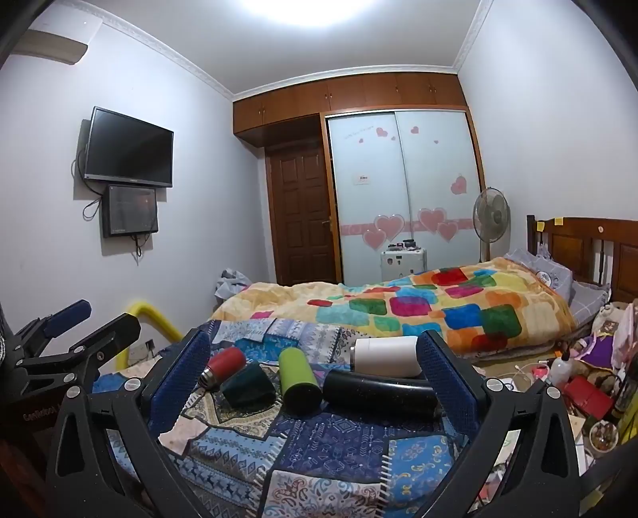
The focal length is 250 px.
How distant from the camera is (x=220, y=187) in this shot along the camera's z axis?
7.245 feet

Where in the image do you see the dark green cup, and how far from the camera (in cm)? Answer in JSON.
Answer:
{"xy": [247, 385], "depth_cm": 37.8}

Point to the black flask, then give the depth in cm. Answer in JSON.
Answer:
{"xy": [379, 392], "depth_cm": 32.4}

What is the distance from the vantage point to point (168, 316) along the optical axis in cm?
147.3

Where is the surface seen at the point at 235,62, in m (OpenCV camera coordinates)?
(-0.719, -1.882, 1.640)

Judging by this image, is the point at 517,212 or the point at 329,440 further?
the point at 517,212

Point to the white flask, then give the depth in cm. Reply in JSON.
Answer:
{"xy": [386, 355], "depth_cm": 41.4}

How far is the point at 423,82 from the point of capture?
183.4cm

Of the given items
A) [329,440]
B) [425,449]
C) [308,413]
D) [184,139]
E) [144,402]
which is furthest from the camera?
[184,139]

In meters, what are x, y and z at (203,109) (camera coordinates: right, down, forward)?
(-1.025, -1.471, 1.835)

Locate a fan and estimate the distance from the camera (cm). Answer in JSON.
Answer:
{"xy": [491, 217], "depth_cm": 147.6}

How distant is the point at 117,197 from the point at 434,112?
2713 mm

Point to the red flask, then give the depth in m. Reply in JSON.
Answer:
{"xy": [223, 367], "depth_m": 0.465}

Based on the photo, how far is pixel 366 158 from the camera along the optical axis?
216.7cm

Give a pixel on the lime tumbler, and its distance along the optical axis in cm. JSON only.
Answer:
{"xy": [298, 379], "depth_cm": 37.4}

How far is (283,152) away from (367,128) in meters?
1.253

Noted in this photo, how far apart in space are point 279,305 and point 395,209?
5.264ft

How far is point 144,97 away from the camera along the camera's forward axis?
1129 millimetres

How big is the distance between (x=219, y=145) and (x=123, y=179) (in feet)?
4.387

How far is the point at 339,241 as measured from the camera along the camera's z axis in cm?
235.1

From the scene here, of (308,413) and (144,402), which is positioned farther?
(308,413)

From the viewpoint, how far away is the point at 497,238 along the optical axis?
4.996ft

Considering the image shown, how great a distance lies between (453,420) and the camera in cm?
7.0
